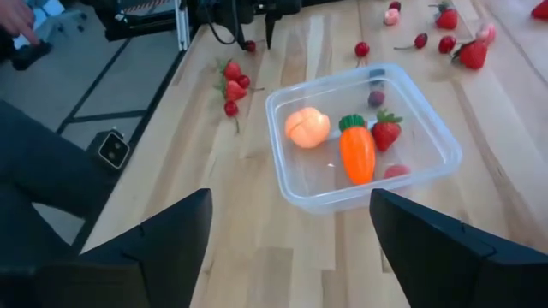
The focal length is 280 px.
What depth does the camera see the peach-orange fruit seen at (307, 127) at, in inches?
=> 13.3 in
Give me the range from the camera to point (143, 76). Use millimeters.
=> 2385 mm
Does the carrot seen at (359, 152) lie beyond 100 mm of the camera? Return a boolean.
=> True
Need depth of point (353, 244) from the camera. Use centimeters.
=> 28.3 cm
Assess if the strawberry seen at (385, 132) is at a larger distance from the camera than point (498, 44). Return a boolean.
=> False
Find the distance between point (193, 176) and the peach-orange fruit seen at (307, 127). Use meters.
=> 0.173 m
